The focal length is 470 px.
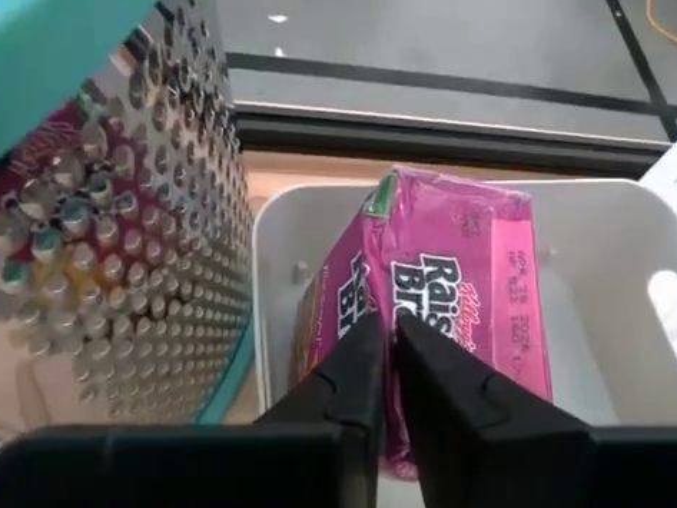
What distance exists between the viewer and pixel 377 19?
1693 mm

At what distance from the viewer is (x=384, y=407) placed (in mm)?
92

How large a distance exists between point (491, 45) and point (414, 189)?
1893 millimetres

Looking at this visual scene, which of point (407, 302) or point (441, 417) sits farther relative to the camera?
point (407, 302)

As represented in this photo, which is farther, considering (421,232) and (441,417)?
(421,232)

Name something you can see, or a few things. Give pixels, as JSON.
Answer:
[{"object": "metal grater", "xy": [133, 252]}, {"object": "clear bin", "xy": [604, 239]}]

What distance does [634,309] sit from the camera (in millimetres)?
236

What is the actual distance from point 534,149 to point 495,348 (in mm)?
236

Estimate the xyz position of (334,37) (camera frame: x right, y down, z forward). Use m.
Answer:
(-0.014, -0.748, 1.604)

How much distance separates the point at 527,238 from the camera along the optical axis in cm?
12.0

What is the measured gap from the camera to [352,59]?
1.57m

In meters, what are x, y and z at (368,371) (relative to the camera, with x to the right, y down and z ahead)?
(0.005, 0.019, 0.075)

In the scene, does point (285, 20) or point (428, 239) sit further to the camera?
point (285, 20)

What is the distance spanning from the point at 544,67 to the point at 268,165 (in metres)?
1.80

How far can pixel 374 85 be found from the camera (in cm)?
153.3

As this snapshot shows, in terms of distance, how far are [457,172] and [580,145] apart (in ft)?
0.31

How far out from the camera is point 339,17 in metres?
1.66

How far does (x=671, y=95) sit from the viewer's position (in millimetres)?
1807
